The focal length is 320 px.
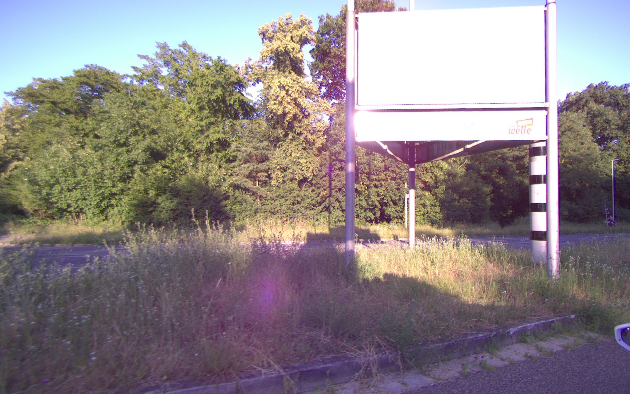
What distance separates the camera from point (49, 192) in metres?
22.9

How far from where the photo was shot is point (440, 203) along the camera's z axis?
101ft

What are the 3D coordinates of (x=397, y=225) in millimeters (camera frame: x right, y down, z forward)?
(6867, 2124, 27664)

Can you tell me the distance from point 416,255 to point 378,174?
20.9m

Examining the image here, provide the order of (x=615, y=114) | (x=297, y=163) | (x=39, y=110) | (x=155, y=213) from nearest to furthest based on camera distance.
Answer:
(x=155, y=213) < (x=297, y=163) < (x=39, y=110) < (x=615, y=114)

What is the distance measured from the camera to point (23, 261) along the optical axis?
5431mm

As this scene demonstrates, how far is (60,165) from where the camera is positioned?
72.5 ft

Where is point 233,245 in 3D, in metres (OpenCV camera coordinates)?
(-1.28, 0.68, 4.94)

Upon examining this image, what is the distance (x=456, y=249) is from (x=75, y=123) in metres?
34.5

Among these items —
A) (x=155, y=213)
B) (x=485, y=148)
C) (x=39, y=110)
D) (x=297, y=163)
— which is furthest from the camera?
(x=39, y=110)

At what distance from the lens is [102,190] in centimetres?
2290

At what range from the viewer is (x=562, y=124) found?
43391 millimetres

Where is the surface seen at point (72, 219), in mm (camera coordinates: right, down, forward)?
(-18357, 1448, 24156)

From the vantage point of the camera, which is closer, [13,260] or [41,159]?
[13,260]

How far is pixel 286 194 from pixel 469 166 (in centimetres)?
2775

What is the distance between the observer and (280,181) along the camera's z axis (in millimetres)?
26082

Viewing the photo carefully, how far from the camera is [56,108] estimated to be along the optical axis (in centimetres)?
3116

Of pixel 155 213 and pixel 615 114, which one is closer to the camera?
pixel 155 213

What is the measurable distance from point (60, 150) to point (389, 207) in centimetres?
2501

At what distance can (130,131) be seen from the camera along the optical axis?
24.6 metres

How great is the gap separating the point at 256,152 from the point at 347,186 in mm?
22909

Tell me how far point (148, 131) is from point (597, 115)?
60417mm

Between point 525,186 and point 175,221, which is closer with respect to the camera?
point 525,186
